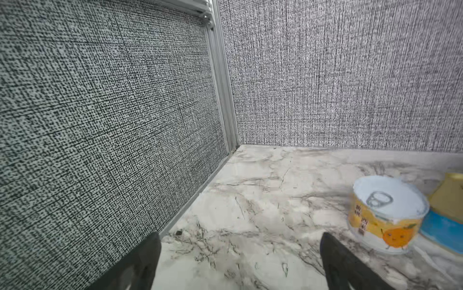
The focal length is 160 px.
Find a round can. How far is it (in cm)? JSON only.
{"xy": [388, 216], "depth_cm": 18.6}
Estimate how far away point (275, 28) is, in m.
0.422
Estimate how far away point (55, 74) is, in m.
0.221
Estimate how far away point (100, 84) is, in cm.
26.8
